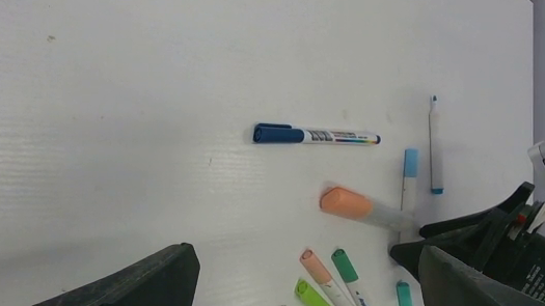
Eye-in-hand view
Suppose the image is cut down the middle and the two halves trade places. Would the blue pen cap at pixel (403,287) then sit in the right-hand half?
No
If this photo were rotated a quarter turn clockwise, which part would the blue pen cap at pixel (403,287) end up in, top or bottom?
Bottom
